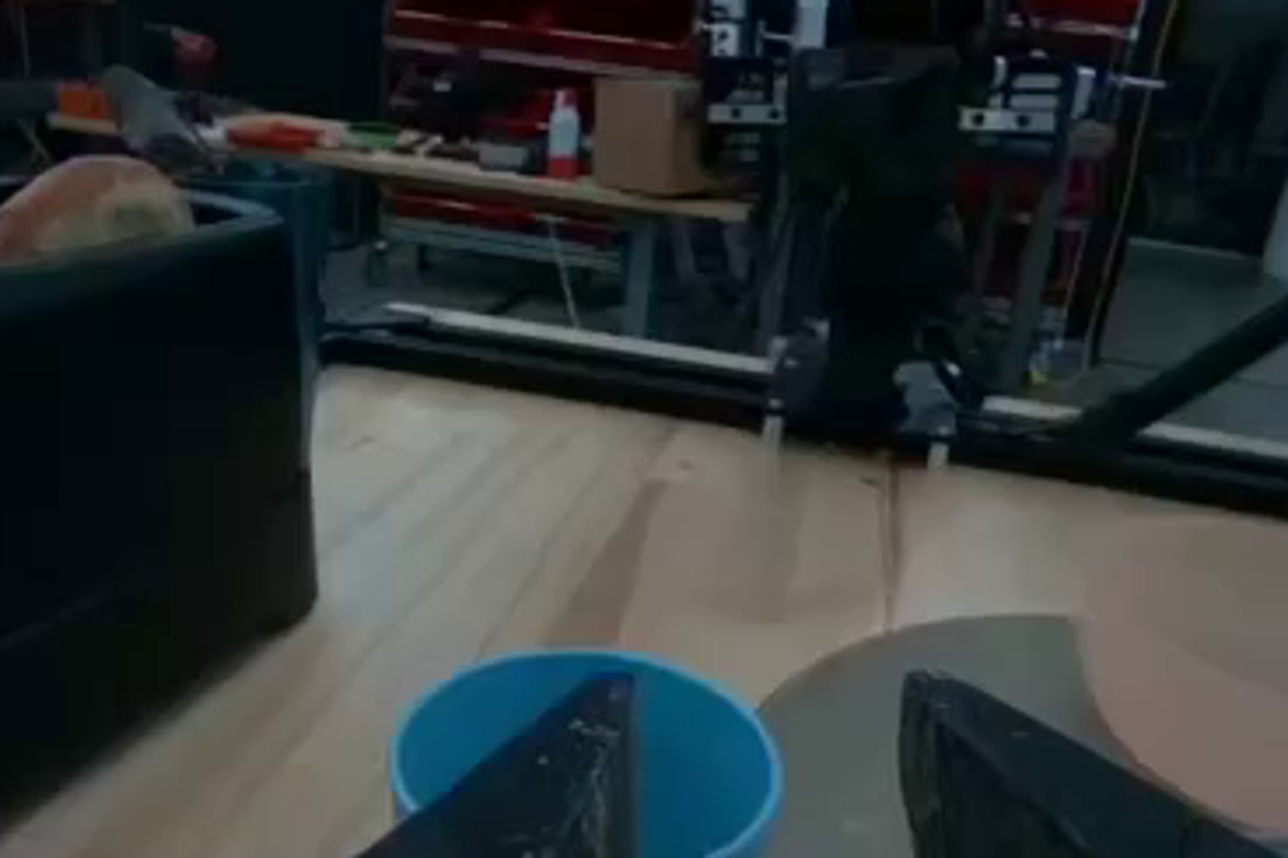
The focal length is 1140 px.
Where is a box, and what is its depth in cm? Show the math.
Position in the image: (649, 106)
Opposite edges: (652, 78), (652, 194)
Span in pixels = 194 - 78 = 116 px
Physical span: about 26.2 cm
Depth = focal length * physical span / span in pixels = 1140 * 26.2 / 116 = 257.5 cm
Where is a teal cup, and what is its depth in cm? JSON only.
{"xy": [712, 775], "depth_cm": 25.3}
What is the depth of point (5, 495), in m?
0.31
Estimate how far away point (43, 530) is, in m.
0.33
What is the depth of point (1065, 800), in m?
0.08
